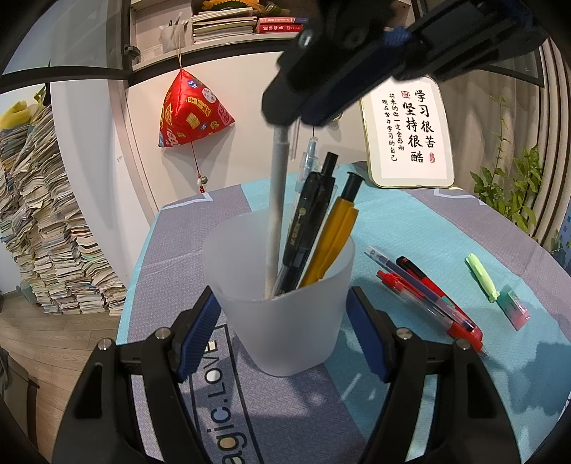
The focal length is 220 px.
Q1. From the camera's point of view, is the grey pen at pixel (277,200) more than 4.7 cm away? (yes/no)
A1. yes

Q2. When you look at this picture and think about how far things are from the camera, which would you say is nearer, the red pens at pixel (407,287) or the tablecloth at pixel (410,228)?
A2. the red pens

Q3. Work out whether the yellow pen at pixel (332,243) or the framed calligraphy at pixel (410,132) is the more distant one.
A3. the framed calligraphy

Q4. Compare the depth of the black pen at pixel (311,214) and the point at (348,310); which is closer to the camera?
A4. the black pen at pixel (311,214)

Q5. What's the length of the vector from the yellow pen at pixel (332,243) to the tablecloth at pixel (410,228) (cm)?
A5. 20.9 cm

